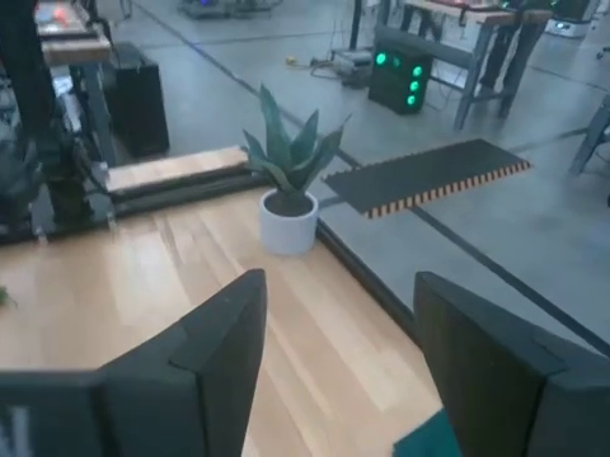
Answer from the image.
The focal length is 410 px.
<question>Could you estimate how far the surface at x=131, y=118 is from the camera, in cm? Roughly is fine. Number only.</question>
<answer>261</answer>
<question>I'm wondering how far the surface at x=370, y=241 is from the surface at x=317, y=330. I need it in cm. Roughly is fine. Number only.</question>
<answer>165</answer>
<question>What's the depth to the surface at x=317, y=330, in cm? Roughly is fine. Number only.</question>
<answer>56</answer>
<question>I want to know how far the surface at x=467, y=304 is from the surface at x=528, y=284. I need it in cm. Roughly is fine. Number only.</question>
<answer>217</answer>
<question>Range to the surface at x=528, y=284, in cm? Roughly is fine. Number only.</question>
<answer>198</answer>
<question>Is it the case that the surface at x=139, y=24 is closer to the camera than the surface at x=491, y=243?</question>
<answer>no</answer>
